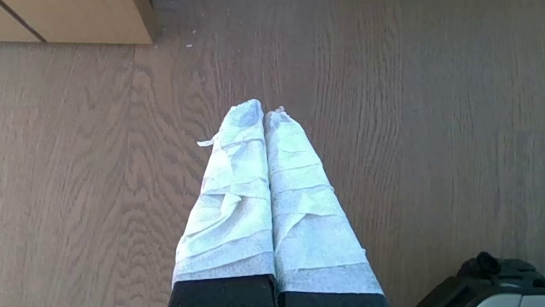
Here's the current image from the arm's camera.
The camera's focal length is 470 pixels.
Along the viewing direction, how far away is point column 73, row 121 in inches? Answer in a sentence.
Looking through the camera, point column 73, row 121 is about 25 inches away.

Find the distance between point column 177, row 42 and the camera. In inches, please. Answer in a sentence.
Along the camera's viewing axis, point column 177, row 42 is 27 inches out.

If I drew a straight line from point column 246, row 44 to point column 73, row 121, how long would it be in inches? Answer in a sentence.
In the real scene, point column 246, row 44 and point column 73, row 121 are separated by 11 inches, point to point.

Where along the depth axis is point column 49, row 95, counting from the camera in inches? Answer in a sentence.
Point column 49, row 95 appears at a camera distance of 25 inches.

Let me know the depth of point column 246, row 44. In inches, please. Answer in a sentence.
The image puts point column 246, row 44 at a depth of 27 inches.

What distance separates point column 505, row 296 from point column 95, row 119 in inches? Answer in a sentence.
Point column 95, row 119 lies at a distance from point column 505, row 296 of about 21 inches.

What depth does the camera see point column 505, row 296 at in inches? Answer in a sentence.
The camera is separated from point column 505, row 296 by 17 inches.

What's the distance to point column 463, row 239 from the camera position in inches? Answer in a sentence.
The distance from the camera to point column 463, row 239 is 28 inches.

